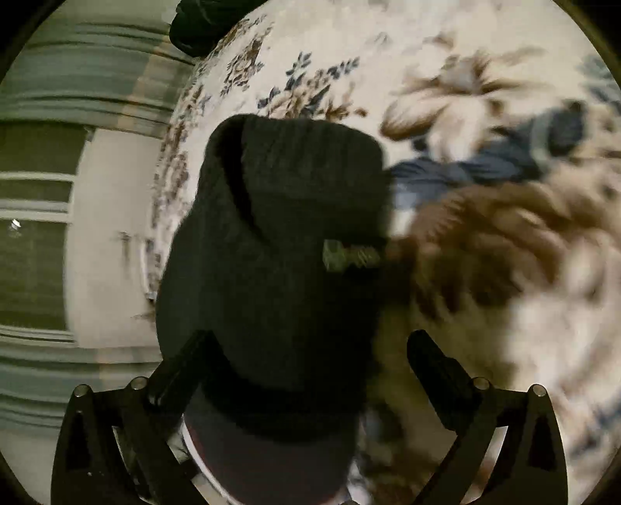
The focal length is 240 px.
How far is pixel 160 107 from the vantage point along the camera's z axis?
3.430 ft

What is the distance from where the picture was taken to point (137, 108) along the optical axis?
3.129ft

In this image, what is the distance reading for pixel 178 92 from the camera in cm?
106.5

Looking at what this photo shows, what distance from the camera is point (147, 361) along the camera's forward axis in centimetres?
85.9

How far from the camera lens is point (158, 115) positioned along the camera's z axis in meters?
1.06

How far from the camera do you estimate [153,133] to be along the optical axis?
3.610 feet

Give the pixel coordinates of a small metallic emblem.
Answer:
(349,255)
